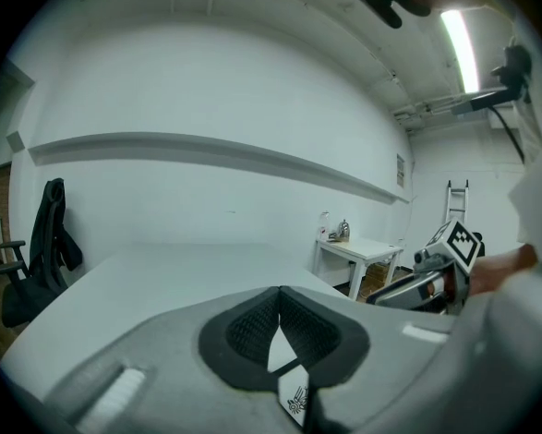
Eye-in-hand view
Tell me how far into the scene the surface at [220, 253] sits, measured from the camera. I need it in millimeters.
roughly 838 mm
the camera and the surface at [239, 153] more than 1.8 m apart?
no
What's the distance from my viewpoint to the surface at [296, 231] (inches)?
roughly 53.7 in
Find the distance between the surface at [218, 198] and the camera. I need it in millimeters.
roughly 1077 mm
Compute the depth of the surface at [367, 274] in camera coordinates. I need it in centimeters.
roughly 196.9 cm
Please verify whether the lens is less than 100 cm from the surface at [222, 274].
yes
